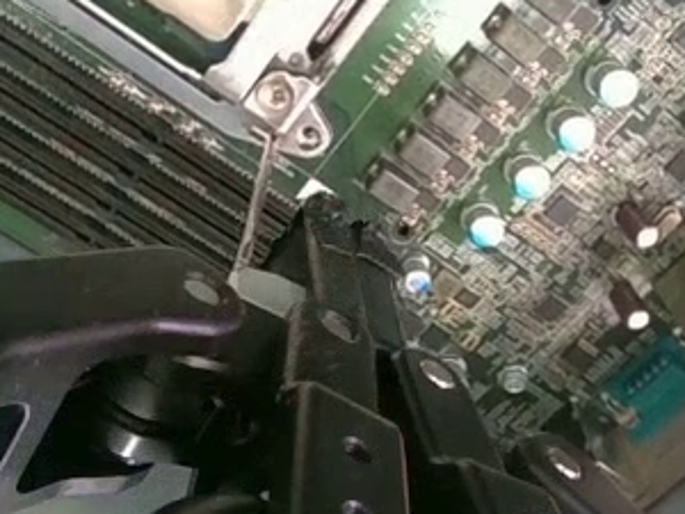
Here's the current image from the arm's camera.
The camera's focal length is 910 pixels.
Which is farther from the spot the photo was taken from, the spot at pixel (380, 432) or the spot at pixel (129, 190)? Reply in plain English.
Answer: It's the spot at pixel (129, 190).
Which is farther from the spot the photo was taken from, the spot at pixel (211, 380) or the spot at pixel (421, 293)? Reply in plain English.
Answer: It's the spot at pixel (421, 293).
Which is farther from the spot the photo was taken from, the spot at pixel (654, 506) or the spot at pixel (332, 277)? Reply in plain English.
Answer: It's the spot at pixel (654, 506).
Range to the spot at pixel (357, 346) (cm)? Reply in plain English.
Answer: I'd estimate 11.9 cm.
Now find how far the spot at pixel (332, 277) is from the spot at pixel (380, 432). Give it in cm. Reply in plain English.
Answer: About 4.3 cm.
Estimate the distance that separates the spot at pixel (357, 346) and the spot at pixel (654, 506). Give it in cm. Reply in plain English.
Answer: The distance is about 13.4 cm.
